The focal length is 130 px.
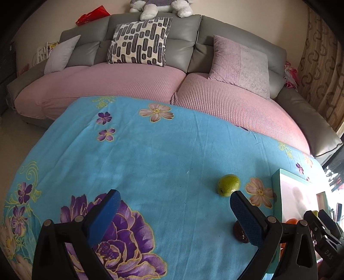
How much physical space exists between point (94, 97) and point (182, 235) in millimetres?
443

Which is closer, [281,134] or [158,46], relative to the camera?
[281,134]

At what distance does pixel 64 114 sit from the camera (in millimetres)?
271

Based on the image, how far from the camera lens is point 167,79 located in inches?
21.84

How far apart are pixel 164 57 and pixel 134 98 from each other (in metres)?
0.502

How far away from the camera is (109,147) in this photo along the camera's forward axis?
23.8 cm

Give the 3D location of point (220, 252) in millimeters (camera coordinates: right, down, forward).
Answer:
(69, 148, 146)

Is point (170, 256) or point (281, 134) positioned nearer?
point (170, 256)

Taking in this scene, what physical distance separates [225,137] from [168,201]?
0.213 m

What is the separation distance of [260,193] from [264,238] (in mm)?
213

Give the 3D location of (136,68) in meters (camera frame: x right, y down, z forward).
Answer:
(-0.197, -0.431, 0.566)

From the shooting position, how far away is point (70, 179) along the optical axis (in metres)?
0.175

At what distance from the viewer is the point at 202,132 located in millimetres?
307

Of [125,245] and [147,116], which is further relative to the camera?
[147,116]

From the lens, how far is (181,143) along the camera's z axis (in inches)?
10.82

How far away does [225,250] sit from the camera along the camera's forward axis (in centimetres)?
14.7

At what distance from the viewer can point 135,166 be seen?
0.223 meters
